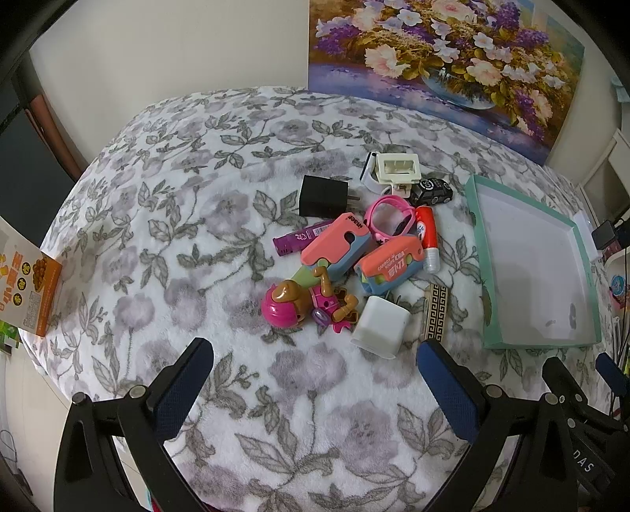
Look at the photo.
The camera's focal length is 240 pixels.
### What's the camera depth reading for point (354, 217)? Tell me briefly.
Close to 23.3 cm.

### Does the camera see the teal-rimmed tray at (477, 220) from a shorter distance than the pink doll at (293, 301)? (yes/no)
no

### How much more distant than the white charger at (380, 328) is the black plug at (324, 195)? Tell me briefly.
5.6 cm farther.

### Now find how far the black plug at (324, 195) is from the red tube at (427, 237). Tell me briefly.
Roughly 11.9 cm.

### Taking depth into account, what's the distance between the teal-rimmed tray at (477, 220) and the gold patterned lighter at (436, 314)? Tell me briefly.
Just about 14.1 cm.

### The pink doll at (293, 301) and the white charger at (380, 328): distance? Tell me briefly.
About 7.5 cm apart.

